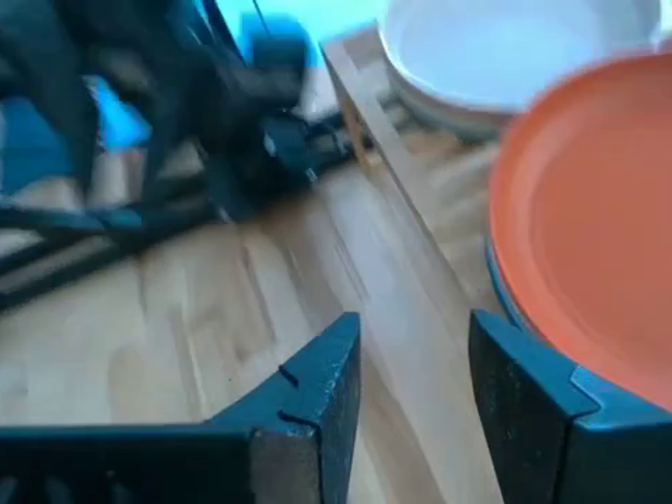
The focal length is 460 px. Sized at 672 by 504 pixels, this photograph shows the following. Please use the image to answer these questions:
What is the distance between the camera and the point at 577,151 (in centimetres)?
22.7

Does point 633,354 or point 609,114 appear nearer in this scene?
point 633,354

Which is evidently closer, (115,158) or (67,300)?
(67,300)

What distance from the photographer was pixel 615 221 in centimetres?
21.3

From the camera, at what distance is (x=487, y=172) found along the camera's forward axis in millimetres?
291

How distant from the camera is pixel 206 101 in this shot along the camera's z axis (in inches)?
9.28

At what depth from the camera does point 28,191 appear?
2.119ft

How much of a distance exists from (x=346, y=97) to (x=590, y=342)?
274 mm

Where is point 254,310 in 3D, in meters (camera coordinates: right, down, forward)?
(-0.083, 0.060, 0.477)

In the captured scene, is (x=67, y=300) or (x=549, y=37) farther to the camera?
(x=67, y=300)

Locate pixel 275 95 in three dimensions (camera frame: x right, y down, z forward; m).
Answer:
(-0.033, -0.087, 0.255)

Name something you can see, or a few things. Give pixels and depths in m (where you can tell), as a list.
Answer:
- blue plate (513,311)
- terracotta plate (658,223): 0.210 m

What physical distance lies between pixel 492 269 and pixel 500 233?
0.034 metres

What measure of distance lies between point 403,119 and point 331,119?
0.822 ft

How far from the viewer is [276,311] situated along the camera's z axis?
18.47 inches

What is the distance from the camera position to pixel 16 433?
0.037 m

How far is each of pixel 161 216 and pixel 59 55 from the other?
34.7 cm

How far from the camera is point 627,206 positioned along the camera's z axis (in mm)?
215
